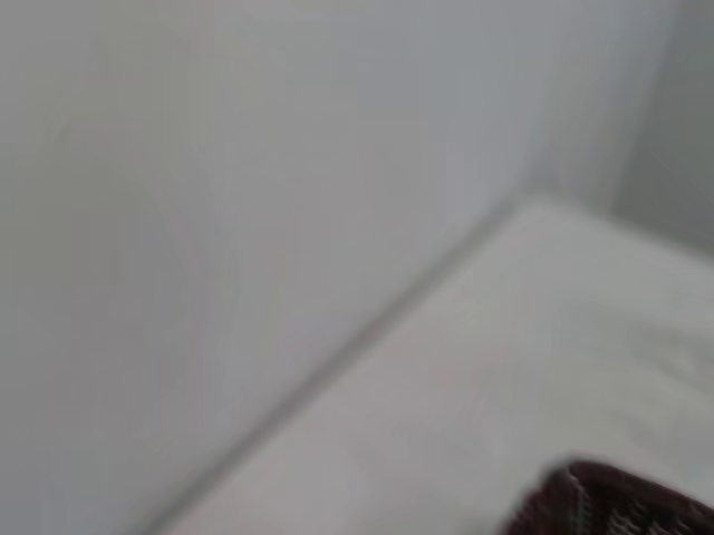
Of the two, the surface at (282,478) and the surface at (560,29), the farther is the surface at (560,29).
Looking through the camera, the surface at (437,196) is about 623 millimetres away.
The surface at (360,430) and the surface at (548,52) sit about 409 millimetres from each other.
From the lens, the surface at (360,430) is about 546 millimetres away.
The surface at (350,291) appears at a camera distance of 572 millimetres.
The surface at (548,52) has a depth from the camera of 670 millimetres.
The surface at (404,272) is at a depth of 636 millimetres.
